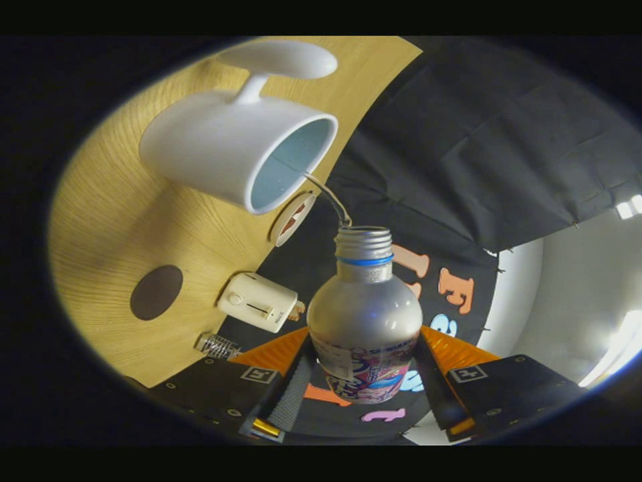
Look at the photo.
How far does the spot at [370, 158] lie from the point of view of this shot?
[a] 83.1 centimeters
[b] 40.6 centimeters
a
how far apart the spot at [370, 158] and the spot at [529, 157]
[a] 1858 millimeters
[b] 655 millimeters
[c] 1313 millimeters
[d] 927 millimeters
b
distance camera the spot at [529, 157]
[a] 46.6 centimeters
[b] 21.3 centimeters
a
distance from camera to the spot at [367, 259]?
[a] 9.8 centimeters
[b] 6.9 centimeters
a
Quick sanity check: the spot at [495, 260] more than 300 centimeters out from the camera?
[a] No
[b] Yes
a
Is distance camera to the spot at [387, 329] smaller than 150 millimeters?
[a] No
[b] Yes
b
